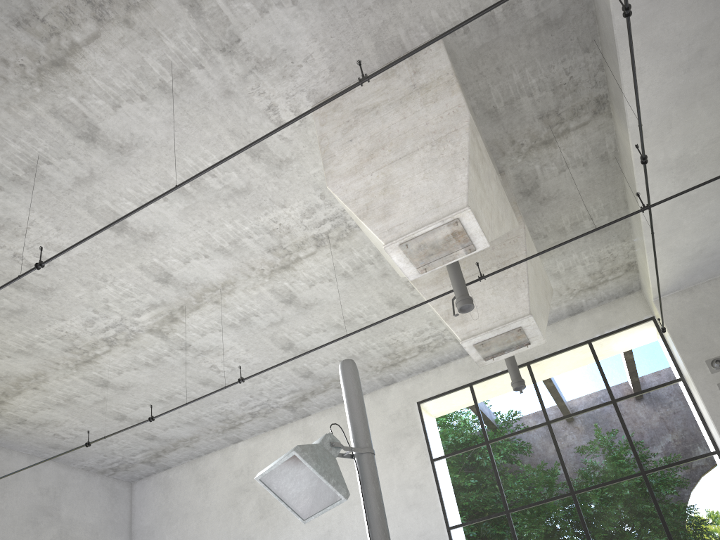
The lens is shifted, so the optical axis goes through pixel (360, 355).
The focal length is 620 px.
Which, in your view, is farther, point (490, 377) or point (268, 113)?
point (490, 377)

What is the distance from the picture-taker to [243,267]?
11305 millimetres

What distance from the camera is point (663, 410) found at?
102ft

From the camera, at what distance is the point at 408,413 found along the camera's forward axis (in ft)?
52.3

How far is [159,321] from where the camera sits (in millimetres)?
12309

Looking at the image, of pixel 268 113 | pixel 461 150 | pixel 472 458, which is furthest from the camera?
pixel 472 458

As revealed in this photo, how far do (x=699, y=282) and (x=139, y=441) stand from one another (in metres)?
14.3

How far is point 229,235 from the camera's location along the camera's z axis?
10520 millimetres

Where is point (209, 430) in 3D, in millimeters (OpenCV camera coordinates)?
(-4153, 2068, 17084)

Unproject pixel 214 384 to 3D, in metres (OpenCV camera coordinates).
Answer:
(-3.50, 0.68, 14.88)

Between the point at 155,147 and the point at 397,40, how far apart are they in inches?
143

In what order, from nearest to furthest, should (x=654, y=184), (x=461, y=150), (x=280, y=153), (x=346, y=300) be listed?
(x=461, y=150), (x=280, y=153), (x=654, y=184), (x=346, y=300)

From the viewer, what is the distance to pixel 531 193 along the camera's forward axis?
1089 centimetres

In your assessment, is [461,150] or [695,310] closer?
[461,150]

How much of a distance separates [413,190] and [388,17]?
7.72ft

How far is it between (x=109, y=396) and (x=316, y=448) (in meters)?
14.3

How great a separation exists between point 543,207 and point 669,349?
489 cm

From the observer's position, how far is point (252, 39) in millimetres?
7591

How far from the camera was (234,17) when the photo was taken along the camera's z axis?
7.33 m

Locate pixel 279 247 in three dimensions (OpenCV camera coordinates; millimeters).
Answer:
(-1433, -1935, 10989)

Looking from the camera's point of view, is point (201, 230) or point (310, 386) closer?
point (201, 230)

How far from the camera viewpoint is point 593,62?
8.73m

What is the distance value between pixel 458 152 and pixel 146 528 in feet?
51.0
